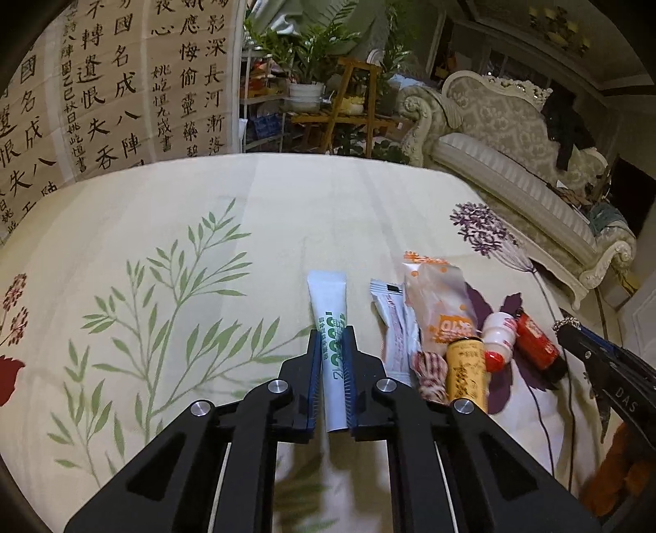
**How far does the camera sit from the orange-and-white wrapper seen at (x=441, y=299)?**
153 millimetres.

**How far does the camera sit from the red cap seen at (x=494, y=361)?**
128 millimetres.

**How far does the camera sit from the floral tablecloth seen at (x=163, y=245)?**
171 millimetres.

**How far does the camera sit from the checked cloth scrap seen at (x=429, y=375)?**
121 millimetres.

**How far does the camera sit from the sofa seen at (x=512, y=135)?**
1316 millimetres.

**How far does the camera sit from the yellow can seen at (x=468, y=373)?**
115 millimetres.

